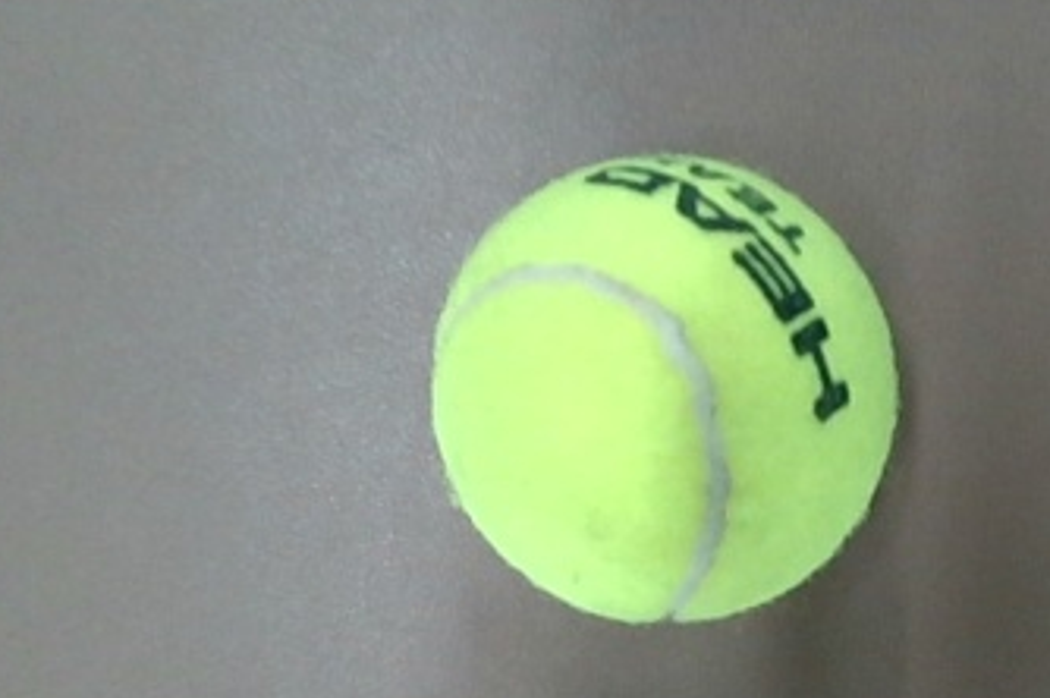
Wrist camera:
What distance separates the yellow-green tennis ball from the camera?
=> 15.4 centimeters
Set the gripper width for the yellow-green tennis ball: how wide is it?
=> 6.4 centimeters
